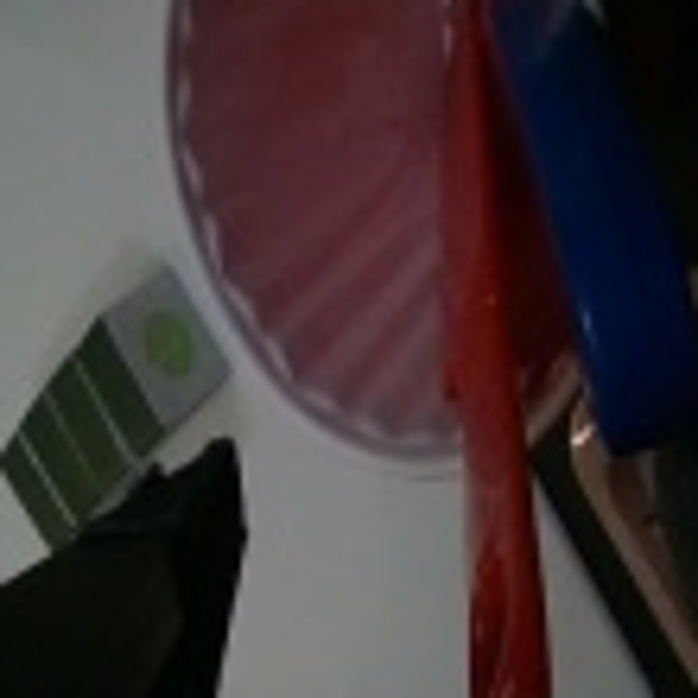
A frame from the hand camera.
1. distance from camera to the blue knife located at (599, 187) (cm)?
The depth is 13.1 cm.
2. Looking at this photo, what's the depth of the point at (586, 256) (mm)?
128 mm.
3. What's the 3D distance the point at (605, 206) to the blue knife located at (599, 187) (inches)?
Close to 0.1 in.
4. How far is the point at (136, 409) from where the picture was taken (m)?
It's about 0.365 m away.
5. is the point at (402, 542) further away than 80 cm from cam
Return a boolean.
false
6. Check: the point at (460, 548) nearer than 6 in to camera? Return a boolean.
false
